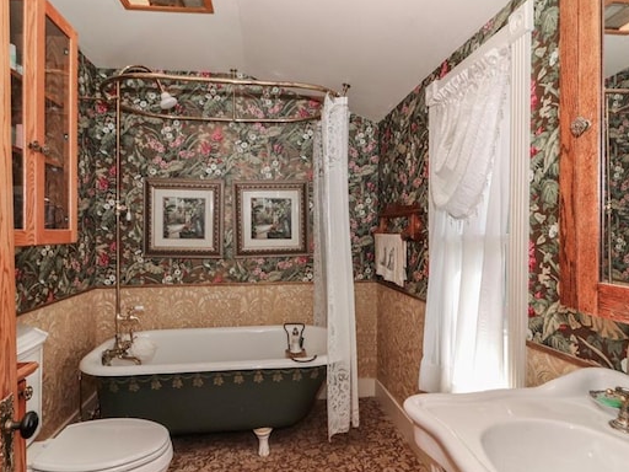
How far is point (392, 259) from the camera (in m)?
2.730
